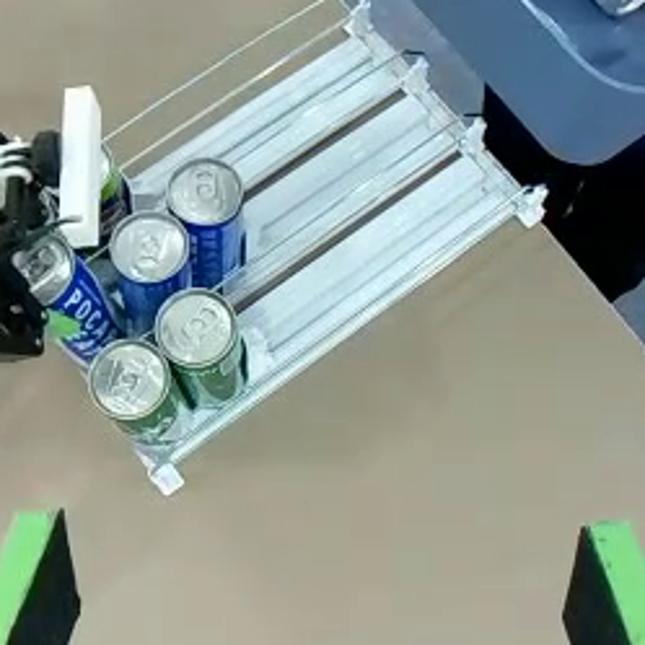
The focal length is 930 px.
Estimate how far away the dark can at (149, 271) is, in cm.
60.7
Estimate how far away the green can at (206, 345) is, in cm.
58.0
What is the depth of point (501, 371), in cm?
71.3
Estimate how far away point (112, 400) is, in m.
0.563
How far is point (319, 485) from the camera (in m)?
0.684
